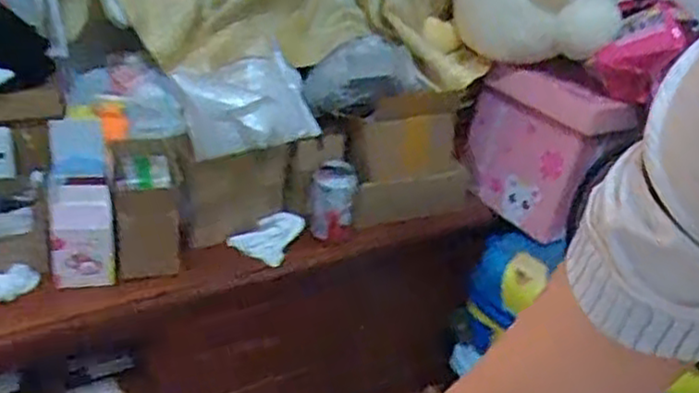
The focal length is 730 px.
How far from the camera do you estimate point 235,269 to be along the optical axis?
1.046 m

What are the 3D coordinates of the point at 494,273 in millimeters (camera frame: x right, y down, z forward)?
(245, 130, 1242)

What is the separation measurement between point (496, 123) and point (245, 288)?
49.6cm

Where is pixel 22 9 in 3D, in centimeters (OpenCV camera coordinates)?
(-48.8, -27.9, 108.1)

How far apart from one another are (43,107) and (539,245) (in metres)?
0.807

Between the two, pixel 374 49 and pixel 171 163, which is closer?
pixel 171 163

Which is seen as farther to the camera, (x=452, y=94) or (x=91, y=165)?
(x=452, y=94)

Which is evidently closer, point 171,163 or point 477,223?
point 171,163

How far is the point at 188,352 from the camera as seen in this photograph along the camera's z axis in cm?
108.9

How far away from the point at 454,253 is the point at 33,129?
710mm

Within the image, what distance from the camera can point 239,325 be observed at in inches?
43.85

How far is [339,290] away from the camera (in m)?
1.170

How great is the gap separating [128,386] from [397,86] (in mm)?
603

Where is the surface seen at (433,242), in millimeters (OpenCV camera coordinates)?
(141, 78, 1236)

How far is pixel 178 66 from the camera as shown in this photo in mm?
1088

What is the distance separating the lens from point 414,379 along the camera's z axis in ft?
4.593

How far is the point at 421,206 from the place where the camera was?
1.197 m

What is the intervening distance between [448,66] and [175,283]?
1.853ft

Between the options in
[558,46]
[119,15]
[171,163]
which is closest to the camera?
[171,163]

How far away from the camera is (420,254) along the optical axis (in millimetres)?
1235

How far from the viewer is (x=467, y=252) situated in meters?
1.298

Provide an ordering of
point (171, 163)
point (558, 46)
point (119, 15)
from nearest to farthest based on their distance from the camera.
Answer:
point (171, 163), point (119, 15), point (558, 46)

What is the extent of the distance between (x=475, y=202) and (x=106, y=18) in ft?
2.164
